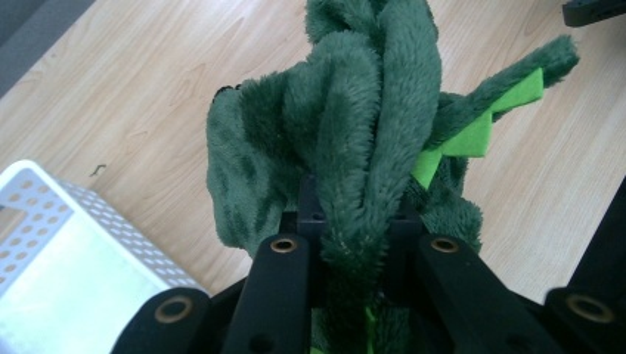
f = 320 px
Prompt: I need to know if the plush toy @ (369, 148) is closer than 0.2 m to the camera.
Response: yep

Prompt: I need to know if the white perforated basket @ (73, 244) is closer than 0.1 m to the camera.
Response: nope

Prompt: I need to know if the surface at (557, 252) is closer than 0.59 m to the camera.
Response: yep

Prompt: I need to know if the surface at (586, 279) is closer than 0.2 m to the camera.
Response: nope

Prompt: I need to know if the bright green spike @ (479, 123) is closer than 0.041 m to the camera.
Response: nope

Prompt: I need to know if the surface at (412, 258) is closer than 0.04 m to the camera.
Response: nope

